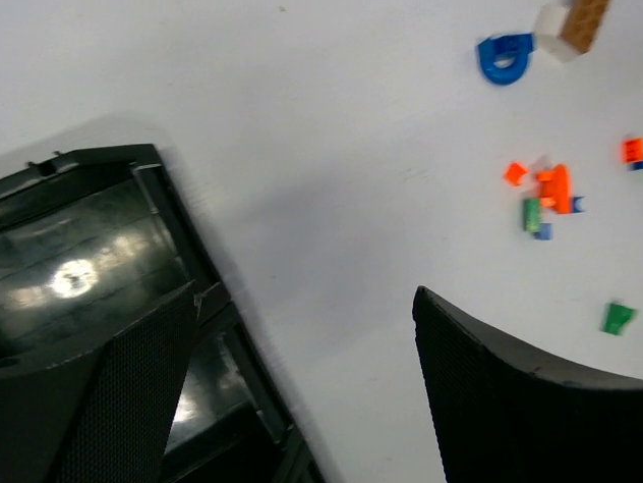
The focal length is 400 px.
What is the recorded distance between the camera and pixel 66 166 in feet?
0.683

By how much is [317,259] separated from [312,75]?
14.9 cm

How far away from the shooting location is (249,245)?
12.36 inches

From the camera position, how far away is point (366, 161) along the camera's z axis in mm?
339

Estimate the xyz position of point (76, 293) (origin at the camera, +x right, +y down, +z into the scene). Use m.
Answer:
(-0.172, 0.037, 0.277)

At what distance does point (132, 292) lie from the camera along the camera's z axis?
0.942 ft

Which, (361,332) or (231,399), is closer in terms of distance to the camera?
(231,399)

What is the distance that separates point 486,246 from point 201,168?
0.264 metres

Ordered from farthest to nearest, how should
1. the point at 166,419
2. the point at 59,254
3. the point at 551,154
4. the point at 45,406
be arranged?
the point at 551,154 > the point at 59,254 > the point at 166,419 > the point at 45,406

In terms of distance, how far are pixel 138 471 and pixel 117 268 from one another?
8.34 inches

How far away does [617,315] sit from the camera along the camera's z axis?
411 millimetres

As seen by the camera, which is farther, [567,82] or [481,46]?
[567,82]

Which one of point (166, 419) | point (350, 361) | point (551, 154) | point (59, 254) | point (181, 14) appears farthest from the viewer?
point (551, 154)

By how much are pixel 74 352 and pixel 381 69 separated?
12.76 inches

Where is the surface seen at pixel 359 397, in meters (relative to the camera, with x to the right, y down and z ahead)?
(0.033, 0.136, 0.345)

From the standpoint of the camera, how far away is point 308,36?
0.321 metres

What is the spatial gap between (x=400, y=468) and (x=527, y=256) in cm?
23.4

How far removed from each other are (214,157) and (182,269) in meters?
0.094

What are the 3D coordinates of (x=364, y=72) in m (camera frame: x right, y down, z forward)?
(0.036, -0.142, 0.335)

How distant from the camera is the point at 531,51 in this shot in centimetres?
36.2

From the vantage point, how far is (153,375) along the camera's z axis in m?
0.109

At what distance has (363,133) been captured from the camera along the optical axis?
33.7cm

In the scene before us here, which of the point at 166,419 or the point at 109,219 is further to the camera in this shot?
the point at 109,219
